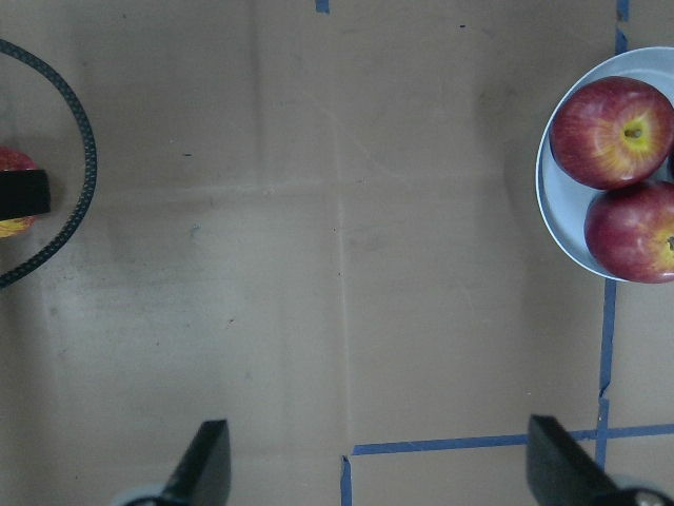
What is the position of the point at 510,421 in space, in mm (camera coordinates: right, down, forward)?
(157, 152, 446)

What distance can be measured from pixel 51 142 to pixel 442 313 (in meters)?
0.351

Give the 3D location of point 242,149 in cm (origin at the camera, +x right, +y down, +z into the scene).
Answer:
(-7.7, -8.5, 39.3)

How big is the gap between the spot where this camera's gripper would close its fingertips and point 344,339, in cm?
26.6

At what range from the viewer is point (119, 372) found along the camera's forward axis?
1.395 feet

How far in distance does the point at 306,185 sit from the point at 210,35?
0.136m

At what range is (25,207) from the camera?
36.2 cm

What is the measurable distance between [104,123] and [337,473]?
0.362 metres

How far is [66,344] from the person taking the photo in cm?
41.9

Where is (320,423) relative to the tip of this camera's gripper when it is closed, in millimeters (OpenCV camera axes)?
(-28, 94, 280)

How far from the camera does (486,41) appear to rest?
38.3cm

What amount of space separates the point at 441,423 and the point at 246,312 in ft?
0.665

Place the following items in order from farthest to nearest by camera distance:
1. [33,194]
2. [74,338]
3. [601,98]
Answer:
[74,338]
[33,194]
[601,98]

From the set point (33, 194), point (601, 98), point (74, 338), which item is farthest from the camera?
point (74, 338)

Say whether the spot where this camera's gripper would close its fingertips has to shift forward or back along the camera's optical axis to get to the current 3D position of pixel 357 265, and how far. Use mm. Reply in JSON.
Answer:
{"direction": "forward", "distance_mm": 253}

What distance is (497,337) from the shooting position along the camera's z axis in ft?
1.411

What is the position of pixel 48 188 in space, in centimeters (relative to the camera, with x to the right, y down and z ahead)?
(-23.2, -5.3, 39.1)

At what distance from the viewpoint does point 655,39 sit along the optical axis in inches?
15.23

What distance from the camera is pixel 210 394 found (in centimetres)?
43.2

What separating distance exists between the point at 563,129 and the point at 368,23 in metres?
0.167

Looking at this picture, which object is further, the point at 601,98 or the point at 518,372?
the point at 518,372

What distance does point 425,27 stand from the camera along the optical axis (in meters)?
0.380

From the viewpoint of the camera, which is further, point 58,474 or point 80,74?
point 58,474

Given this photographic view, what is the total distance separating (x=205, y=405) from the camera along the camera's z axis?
0.433 m

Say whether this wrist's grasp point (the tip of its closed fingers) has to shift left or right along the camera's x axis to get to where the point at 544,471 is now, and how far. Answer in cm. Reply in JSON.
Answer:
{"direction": "right", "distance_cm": 4.4}

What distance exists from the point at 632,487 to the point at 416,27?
18.20 inches

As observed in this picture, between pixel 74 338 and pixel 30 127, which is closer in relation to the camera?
pixel 30 127
